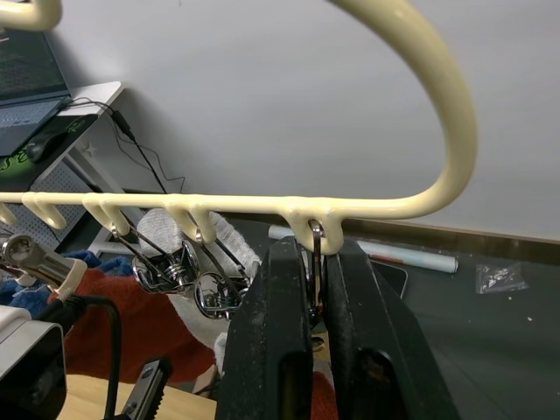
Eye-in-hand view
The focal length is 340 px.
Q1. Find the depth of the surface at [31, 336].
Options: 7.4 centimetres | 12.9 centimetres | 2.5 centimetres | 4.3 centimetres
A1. 12.9 centimetres

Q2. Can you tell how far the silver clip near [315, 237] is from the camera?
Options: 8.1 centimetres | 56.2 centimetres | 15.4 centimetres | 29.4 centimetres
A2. 8.1 centimetres

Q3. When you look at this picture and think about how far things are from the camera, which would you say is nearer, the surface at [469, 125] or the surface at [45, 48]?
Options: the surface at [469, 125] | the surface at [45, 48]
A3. the surface at [469, 125]

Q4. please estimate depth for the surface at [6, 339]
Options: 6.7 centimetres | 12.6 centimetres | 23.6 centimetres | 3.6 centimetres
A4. 12.6 centimetres

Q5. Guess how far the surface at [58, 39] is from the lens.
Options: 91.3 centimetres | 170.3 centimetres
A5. 91.3 centimetres

